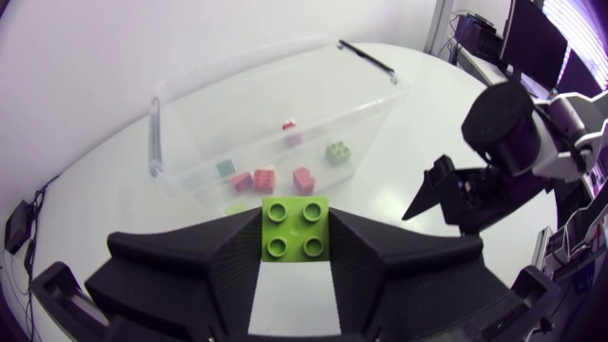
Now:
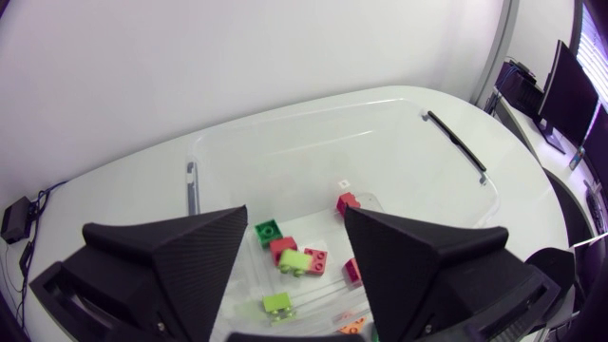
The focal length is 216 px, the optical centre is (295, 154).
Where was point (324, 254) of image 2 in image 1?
[271, 172]
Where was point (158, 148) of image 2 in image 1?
[136, 125]
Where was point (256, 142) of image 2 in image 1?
[201, 80]
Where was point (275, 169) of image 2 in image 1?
[221, 102]
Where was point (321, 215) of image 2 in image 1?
[271, 145]
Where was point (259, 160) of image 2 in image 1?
[206, 95]
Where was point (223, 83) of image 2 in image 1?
[184, 59]
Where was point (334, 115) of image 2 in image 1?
[259, 54]
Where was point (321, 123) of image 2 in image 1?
[249, 61]
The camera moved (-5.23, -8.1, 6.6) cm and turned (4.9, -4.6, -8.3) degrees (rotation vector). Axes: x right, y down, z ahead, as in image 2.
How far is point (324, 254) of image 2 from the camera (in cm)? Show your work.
Match in image 1: (271, 172)
Lens distortion: too large to triangulate
Estimated depth ≈ 26.5 cm
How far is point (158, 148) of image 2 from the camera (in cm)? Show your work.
Match in image 1: (136, 125)
Lens distortion: too large to triangulate
Estimated depth ≈ 42.7 cm
